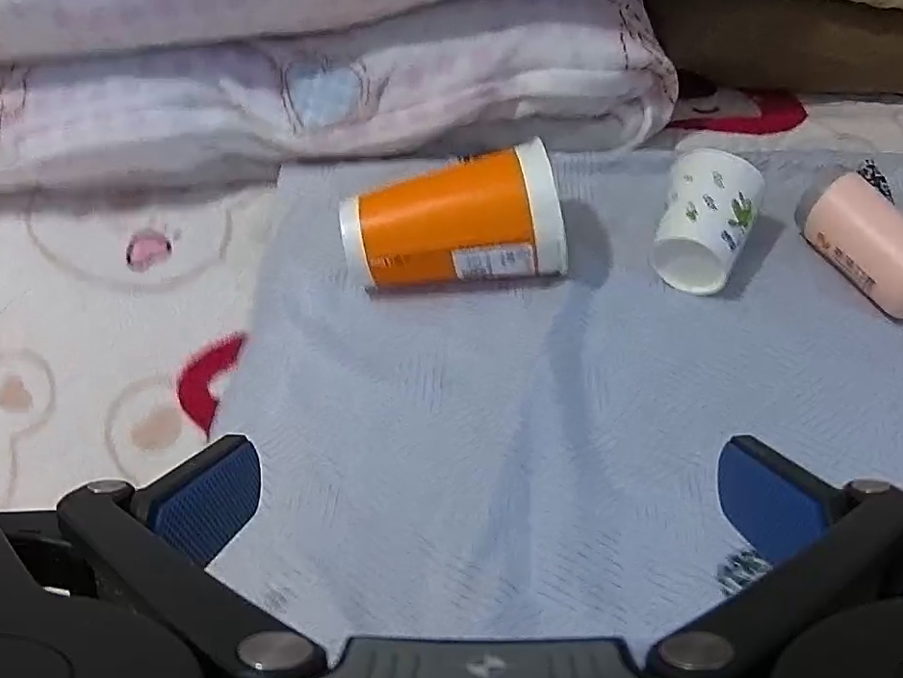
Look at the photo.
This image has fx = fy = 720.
Q: If the white cup at (715, 191) gets towed away from the middle of the image, which side goes last, right or left?
A: Left
Q: To approach the orange paper cup at (485, 217) from the side facing the white cup at (715, 191), do I come in from the right or left, in the camera view?
A: Right
